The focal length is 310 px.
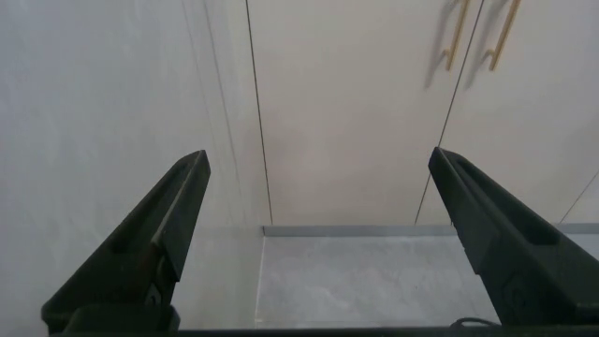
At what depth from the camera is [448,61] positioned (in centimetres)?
54.4

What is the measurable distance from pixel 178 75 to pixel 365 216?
2.083 feet

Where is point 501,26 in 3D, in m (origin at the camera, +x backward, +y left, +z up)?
(-0.532, -0.358, 0.258)

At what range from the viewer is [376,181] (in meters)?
0.745

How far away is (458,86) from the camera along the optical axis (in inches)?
23.62

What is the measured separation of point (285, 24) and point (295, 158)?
28.3cm

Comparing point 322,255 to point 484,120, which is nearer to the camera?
point 484,120

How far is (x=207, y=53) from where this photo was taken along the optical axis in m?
0.395

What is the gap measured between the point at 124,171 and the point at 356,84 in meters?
0.467

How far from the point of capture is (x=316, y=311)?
2.593 feet

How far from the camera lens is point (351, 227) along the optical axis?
3.047 ft

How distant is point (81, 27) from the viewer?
0.584 ft

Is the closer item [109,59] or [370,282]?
[109,59]

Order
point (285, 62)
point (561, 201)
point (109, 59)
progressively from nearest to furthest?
point (109, 59), point (285, 62), point (561, 201)

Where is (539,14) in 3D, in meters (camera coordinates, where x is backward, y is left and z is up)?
(-0.519, -0.415, 0.272)

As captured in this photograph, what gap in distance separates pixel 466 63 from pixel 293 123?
350mm

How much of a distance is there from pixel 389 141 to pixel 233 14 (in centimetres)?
40.4

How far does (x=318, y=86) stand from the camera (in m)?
0.589

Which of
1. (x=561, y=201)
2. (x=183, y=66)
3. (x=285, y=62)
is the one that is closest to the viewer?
(x=183, y=66)

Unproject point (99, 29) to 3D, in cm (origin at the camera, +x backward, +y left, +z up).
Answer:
(-19.2, 12.6, 9.1)

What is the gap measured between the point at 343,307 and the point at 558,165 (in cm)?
62.7

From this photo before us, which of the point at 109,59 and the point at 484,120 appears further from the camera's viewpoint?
the point at 484,120

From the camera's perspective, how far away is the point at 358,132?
657 mm
